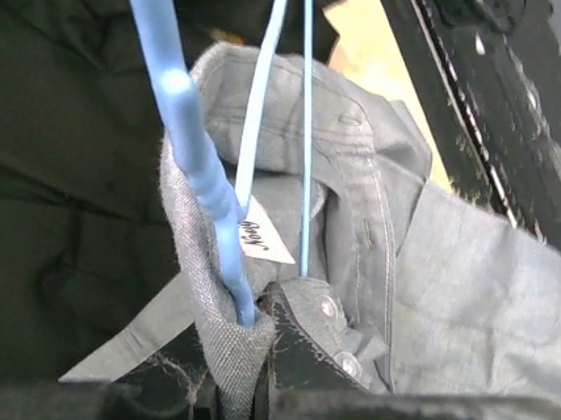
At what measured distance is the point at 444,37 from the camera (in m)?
0.496

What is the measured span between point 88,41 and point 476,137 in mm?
340

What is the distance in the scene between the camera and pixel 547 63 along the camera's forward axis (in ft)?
1.595

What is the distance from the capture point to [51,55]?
14.37 inches

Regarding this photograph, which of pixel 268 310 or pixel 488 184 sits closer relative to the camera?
pixel 268 310

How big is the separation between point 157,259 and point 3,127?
140 millimetres

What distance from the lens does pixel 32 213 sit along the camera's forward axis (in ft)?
1.117

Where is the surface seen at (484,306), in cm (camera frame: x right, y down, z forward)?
(15.8, 7.5, 39.5)

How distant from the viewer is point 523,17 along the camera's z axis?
500mm

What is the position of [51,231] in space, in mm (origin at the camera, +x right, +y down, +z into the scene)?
(-156, 15, 348)

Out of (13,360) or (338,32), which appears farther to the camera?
(338,32)

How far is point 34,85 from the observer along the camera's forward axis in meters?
0.356

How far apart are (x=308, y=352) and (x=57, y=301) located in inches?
12.15

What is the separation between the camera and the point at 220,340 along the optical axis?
90 millimetres

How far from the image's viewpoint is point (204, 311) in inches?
3.63

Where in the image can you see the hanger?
[175, 105]

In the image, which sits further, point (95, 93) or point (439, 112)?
point (439, 112)

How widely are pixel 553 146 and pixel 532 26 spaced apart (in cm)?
12.7
